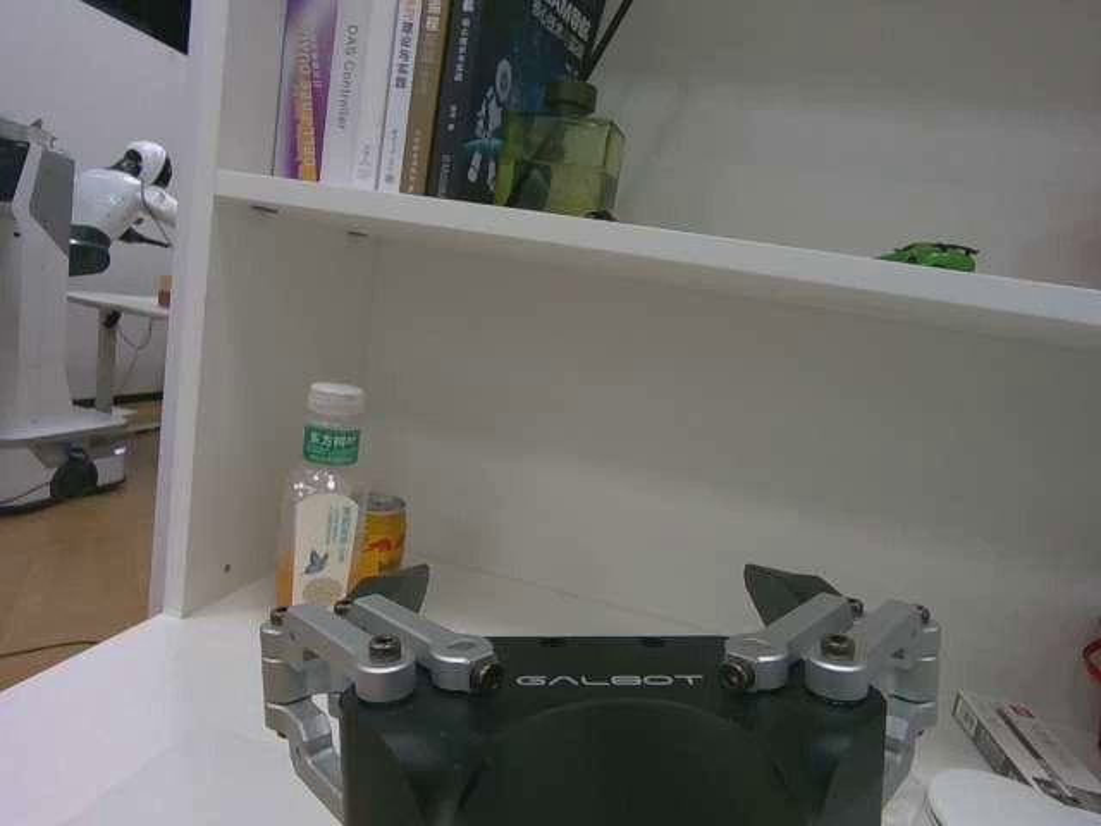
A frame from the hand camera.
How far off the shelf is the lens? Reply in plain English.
It's 0.29m up.

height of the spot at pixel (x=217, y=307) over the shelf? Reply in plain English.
Its height is 0.25m.

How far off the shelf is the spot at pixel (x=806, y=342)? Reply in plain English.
Its height is 0.29m.

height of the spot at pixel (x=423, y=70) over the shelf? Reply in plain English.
It's 0.44m up.

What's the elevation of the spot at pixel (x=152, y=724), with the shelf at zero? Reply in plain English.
Its height is 0.00m.

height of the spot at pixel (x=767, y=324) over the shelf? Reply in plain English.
It's 0.30m up.

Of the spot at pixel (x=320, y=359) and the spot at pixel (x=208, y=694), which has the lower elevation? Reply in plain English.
It's the spot at pixel (x=208, y=694).

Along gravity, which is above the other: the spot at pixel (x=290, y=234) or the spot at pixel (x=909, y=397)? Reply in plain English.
The spot at pixel (x=290, y=234) is higher.

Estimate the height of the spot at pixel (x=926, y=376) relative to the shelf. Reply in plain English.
It's 0.28m up.

